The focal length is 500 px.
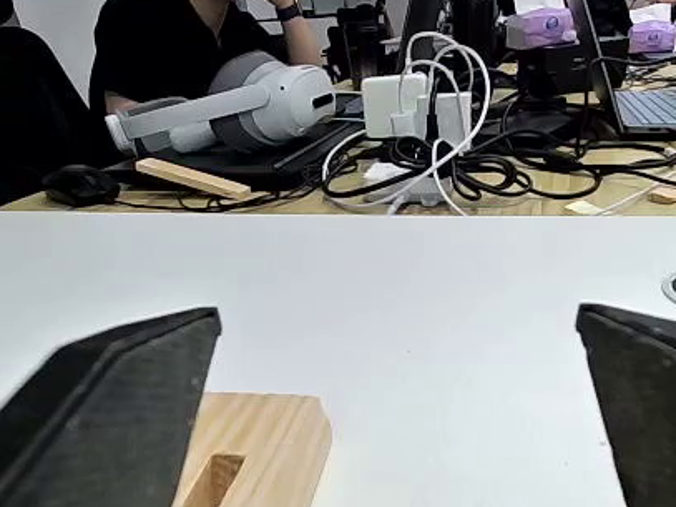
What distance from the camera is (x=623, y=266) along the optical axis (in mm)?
305

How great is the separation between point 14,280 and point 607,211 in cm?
48.0

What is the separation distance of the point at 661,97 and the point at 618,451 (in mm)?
874

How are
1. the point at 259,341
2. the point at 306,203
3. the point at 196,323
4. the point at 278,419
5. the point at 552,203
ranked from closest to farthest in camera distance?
the point at 196,323 → the point at 278,419 → the point at 259,341 → the point at 552,203 → the point at 306,203

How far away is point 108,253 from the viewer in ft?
1.445

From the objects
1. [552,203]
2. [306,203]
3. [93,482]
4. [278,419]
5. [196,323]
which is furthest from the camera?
[306,203]

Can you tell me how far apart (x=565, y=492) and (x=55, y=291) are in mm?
361

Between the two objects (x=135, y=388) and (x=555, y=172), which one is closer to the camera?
(x=135, y=388)

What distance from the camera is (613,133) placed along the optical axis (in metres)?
0.631

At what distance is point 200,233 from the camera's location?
1.491ft

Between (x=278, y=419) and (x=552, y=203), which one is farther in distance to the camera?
(x=552, y=203)

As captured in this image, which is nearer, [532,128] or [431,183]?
[431,183]

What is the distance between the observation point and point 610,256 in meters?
0.319

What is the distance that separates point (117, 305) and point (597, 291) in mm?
308

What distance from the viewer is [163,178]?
0.600 m

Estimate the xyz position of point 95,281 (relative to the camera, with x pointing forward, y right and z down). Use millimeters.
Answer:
(392, -176, 22)

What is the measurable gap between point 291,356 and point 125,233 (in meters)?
0.271

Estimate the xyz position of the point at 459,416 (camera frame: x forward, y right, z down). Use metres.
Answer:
(0.214, 0.053, 0.072)

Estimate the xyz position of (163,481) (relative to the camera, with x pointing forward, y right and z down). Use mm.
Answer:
(78, -26, 35)

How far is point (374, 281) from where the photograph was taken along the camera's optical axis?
1.095 feet

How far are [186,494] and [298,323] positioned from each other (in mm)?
140

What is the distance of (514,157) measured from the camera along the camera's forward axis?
1.929 ft

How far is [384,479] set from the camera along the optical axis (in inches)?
7.52
